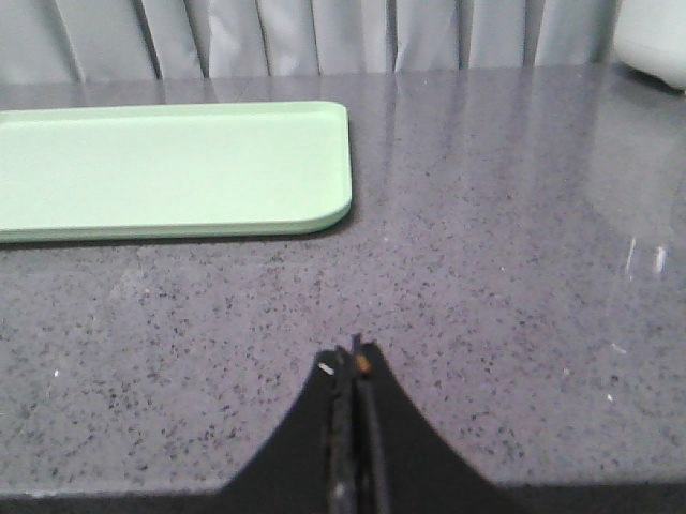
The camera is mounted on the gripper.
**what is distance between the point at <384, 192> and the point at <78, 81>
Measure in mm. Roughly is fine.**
556 millimeters

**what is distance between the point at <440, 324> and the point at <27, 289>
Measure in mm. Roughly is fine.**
216 millimeters

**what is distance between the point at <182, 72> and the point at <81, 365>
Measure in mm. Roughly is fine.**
584 millimeters

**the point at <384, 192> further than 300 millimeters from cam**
Yes

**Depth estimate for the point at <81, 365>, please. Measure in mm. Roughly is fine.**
229 millimeters

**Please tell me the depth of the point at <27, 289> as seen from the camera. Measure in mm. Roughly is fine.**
283 millimeters

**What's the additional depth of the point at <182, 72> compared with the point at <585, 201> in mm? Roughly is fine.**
376 millimeters

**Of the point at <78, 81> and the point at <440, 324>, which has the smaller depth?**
The point at <440, 324>

